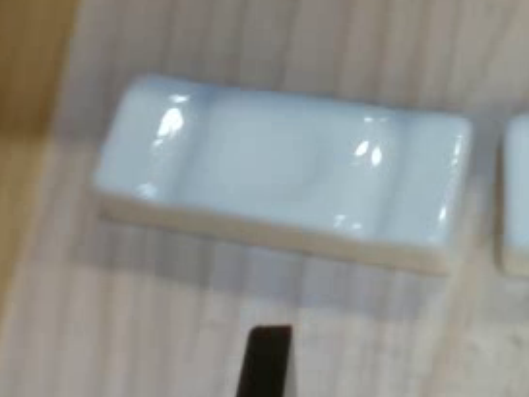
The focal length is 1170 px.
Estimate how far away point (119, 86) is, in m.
0.367
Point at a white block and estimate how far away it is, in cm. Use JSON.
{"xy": [326, 177], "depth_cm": 32.4}
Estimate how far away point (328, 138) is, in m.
0.328
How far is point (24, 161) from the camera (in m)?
0.365
